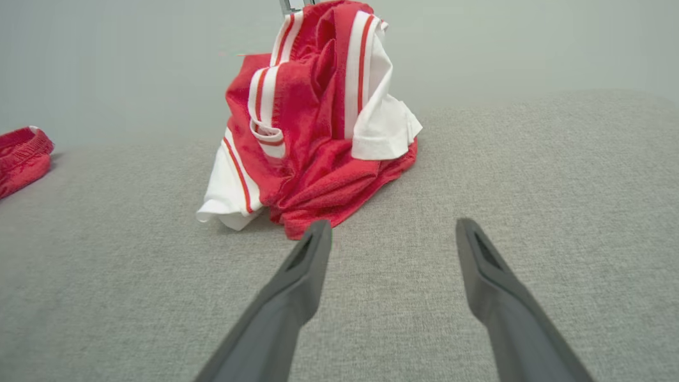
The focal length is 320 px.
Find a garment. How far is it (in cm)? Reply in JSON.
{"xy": [319, 121], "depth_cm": 24.2}
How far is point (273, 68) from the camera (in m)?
0.22
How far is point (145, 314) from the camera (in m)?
0.20
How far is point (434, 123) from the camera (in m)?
0.36
